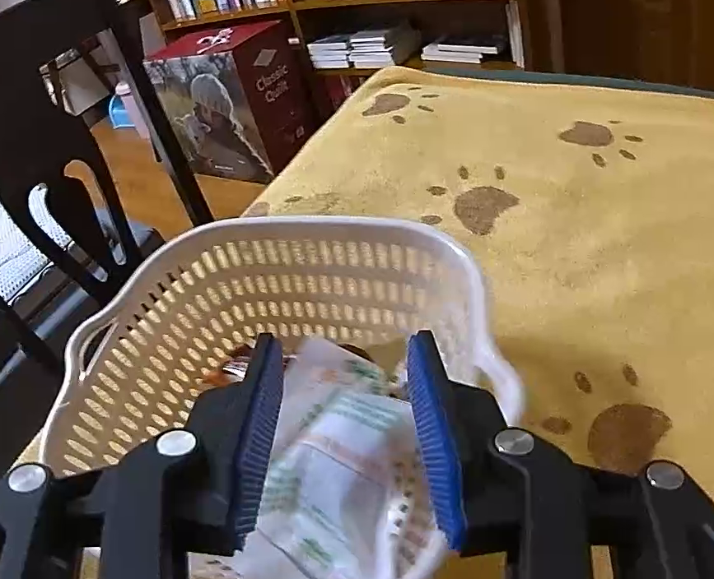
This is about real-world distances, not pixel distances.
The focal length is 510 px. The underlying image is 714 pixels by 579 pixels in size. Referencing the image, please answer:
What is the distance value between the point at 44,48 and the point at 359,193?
0.499m

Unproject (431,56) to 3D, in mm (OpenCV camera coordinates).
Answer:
(246, -751, 1508)

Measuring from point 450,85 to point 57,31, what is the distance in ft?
1.676

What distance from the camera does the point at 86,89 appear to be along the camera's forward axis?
2758mm

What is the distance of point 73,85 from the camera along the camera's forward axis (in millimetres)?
2705

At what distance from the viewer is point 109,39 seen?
1.904ft

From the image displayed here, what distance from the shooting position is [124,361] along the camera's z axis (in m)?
0.219

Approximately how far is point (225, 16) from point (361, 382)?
6.523ft

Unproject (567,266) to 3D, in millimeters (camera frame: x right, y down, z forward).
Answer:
(118, -10, 268)

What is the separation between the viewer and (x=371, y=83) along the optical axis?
0.448 metres

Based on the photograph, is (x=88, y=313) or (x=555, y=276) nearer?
(x=555, y=276)

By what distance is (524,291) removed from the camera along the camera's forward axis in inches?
10.43

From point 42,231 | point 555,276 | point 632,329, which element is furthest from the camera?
point 42,231

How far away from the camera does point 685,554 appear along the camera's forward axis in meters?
0.053

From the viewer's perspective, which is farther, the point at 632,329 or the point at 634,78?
the point at 634,78

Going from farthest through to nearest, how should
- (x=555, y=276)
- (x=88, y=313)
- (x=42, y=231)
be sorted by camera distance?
1. (x=88, y=313)
2. (x=42, y=231)
3. (x=555, y=276)

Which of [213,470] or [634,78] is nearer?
[213,470]

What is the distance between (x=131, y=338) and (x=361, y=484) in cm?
13.3

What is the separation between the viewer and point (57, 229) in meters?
0.628

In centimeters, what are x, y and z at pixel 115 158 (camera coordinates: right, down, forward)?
(-126.1, -65.4, 236.4)

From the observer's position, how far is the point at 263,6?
163.4 cm

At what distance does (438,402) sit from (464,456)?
1.6 centimetres

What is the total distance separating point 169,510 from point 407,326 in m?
0.181
